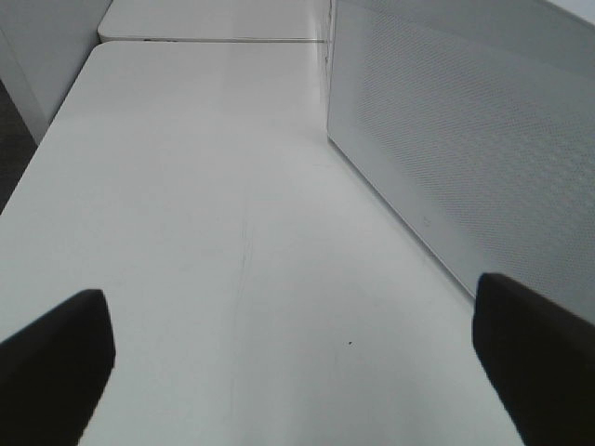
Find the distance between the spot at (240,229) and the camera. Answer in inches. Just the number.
18.2

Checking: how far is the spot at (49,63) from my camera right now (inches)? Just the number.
22.8

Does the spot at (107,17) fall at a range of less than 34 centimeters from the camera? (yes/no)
no

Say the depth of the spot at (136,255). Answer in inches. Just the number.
17.4

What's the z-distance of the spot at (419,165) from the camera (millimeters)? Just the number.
403

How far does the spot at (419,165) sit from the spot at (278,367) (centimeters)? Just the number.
20.8

